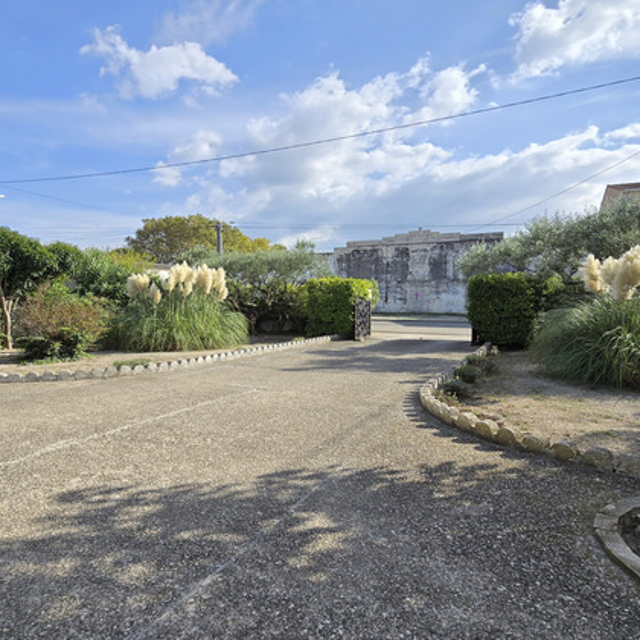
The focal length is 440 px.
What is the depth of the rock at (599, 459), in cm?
316.8
